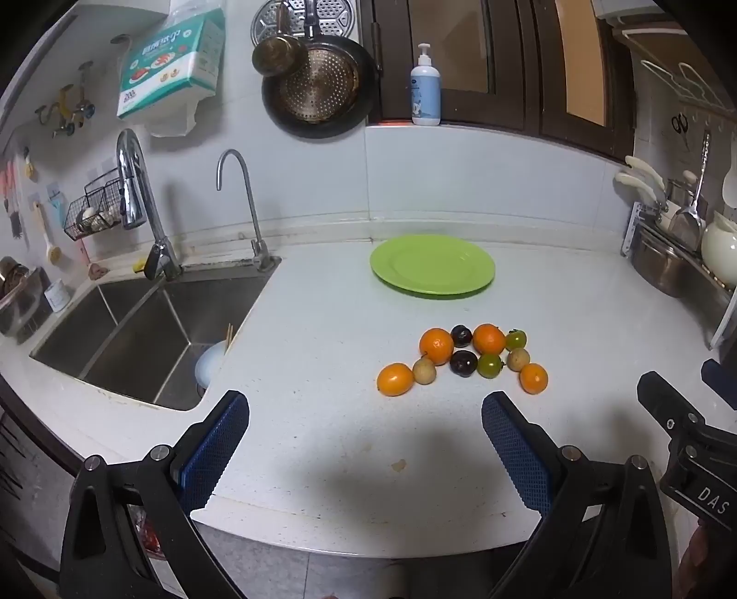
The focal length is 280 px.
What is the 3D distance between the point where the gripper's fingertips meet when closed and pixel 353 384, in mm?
172

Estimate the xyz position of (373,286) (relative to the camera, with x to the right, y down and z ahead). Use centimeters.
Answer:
(1.3, -4.2, 44.8)

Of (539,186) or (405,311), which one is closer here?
(405,311)

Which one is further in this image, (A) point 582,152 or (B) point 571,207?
(B) point 571,207

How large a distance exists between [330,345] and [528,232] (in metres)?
0.514

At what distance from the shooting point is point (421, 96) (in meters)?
0.420

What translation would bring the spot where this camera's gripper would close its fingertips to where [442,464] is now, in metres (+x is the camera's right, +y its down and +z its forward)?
(0.068, 0.097, 0.084)

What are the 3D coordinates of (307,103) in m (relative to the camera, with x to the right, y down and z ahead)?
(-0.104, -0.377, 0.401)

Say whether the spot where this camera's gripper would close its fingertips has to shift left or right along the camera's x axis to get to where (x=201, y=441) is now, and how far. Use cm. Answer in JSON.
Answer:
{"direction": "left", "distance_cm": 5.0}

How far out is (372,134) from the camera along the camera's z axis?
471mm

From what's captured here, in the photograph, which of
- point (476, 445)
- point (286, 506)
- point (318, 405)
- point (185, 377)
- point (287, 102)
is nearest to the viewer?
point (286, 506)

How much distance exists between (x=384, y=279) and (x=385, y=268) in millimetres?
41

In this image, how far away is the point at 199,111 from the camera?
42.4 cm

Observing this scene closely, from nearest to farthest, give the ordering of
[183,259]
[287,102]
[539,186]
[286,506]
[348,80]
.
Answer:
[286,506]
[348,80]
[287,102]
[539,186]
[183,259]

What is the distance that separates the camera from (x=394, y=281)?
0.421 metres

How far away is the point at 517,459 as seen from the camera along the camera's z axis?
0.237 feet

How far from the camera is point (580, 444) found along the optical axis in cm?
19.9

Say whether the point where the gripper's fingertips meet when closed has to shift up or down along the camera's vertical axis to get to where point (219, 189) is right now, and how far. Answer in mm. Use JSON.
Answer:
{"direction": "up", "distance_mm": 216}

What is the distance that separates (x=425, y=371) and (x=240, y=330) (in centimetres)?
26.3

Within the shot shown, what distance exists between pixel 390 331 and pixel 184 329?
0.573 meters

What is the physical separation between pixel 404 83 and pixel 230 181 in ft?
1.434

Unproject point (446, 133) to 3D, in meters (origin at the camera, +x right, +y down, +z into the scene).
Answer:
(0.160, -0.351, 0.456)

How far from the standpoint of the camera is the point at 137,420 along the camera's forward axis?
0.245 m

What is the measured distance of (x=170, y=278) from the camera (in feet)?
1.873

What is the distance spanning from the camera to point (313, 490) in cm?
20.3

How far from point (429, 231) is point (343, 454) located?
1.591 feet

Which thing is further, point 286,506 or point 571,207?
point 571,207
